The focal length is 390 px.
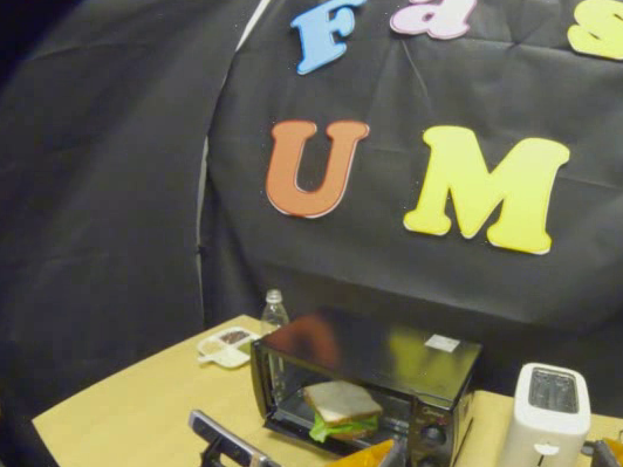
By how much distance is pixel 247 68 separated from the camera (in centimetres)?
114.1

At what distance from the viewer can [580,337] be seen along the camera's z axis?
0.61 m

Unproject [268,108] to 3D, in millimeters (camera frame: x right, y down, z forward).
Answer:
(-172, -430, 1096)

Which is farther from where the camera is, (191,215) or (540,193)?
(191,215)

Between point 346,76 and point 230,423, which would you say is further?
point 346,76

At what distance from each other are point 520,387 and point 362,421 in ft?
0.86

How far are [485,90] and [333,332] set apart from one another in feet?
2.27

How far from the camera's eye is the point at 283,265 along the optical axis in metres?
1.06

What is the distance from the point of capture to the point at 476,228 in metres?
0.77

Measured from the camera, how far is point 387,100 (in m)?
0.91

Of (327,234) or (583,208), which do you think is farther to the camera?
(327,234)

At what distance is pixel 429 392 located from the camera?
41.7 centimetres

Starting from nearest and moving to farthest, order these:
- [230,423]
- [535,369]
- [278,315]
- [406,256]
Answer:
1. [535,369]
2. [230,423]
3. [278,315]
4. [406,256]

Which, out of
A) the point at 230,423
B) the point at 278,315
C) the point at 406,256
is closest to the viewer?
the point at 230,423

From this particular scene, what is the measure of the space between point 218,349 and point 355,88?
0.82 metres

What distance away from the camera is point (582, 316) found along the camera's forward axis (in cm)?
60.7

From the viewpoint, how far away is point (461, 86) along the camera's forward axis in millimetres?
800

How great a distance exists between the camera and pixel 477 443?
0.50 m

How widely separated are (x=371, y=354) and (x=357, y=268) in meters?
0.41

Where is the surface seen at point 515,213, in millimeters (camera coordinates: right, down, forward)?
(433, -60, 721)

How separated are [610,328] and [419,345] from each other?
0.44 metres

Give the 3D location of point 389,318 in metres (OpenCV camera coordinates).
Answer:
(0.188, 0.237, 0.878)

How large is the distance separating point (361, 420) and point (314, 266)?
53.5 centimetres
